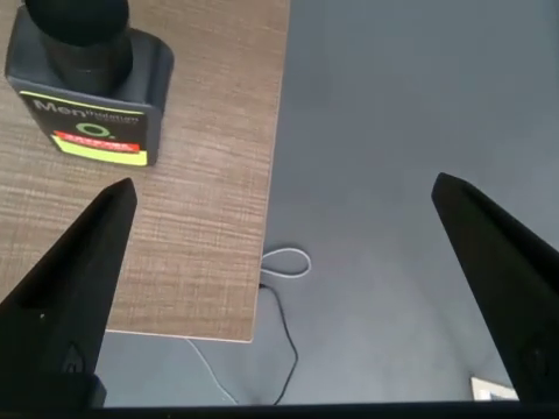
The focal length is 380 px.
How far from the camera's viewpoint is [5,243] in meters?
0.21

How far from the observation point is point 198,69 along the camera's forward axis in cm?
26.7

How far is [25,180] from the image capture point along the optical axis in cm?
21.7

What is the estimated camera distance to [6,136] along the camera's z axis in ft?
0.71

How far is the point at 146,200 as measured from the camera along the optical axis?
0.24 meters

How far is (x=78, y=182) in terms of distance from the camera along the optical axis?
0.23 meters

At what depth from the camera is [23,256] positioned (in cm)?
21.2

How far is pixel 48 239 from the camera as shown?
21.8 centimetres
